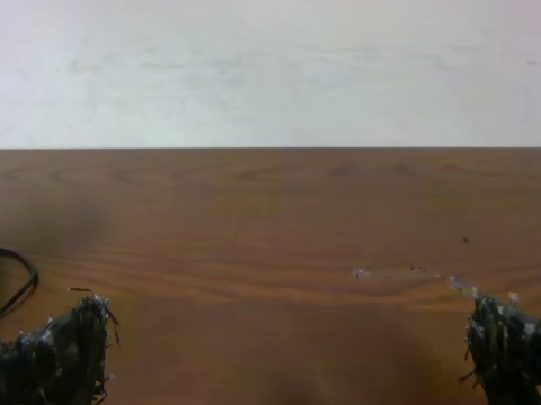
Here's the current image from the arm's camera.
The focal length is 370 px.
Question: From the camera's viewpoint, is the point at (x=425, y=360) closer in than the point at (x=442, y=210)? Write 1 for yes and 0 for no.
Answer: 1

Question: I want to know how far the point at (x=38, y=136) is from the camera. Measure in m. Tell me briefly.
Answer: Approximately 0.658 m.

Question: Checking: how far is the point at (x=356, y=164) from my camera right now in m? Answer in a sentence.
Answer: The depth is 0.528 m.

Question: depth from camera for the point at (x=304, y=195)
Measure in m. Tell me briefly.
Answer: About 0.467 m.

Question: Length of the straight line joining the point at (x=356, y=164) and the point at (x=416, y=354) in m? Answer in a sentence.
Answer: It's about 0.313 m.

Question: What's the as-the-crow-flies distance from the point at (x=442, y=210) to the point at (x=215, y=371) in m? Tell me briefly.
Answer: Looks like 0.304 m.

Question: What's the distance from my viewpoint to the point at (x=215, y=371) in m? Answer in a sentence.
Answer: I'd say 0.264 m.

